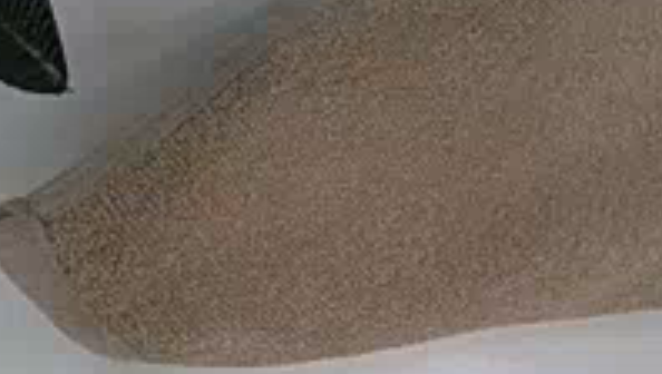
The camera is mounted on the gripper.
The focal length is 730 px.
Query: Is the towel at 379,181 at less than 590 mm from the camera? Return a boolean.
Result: True
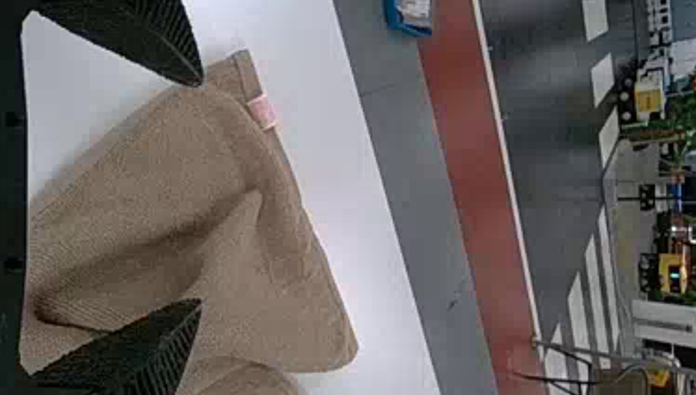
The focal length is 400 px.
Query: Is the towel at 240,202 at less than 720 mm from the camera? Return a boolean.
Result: True
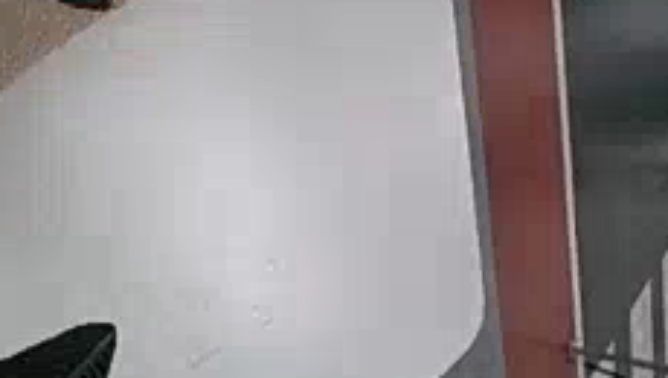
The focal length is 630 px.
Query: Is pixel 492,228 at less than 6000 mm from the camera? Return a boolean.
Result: True
